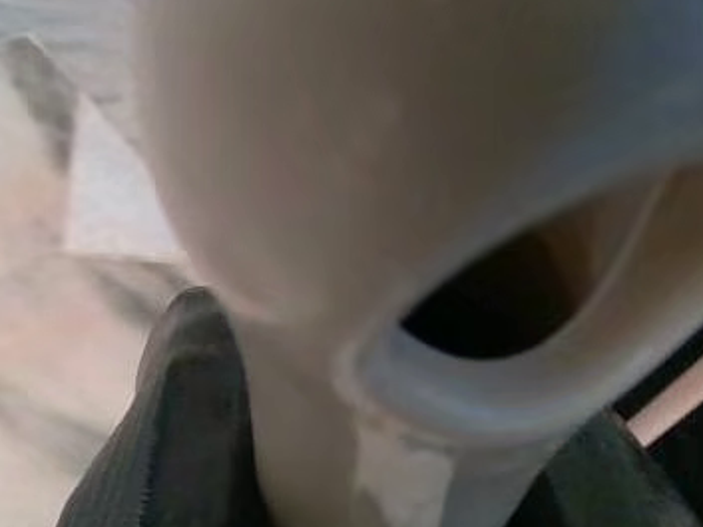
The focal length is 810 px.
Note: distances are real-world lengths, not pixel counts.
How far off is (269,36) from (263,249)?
0.046 ft

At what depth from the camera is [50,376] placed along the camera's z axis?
2.773 feet

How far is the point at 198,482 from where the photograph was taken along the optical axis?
6.3cm

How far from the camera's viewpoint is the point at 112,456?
0.079m

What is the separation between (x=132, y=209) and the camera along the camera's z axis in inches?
39.27

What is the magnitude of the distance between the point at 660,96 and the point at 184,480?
0.043 metres

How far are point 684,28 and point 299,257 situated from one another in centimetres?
2.7

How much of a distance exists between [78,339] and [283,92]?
0.888m

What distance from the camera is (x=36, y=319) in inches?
34.19

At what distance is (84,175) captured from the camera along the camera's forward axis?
0.990 m

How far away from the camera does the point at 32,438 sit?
31.72 inches

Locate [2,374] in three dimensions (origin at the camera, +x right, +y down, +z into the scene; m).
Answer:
(-0.366, 0.117, 0.822)

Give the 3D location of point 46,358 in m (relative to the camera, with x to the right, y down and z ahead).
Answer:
(-0.330, 0.104, 0.852)

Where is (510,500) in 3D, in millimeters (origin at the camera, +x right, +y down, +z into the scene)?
(12, 18, 61)

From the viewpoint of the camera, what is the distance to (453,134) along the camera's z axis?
0.160 feet

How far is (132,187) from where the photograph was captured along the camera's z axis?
3.331 feet
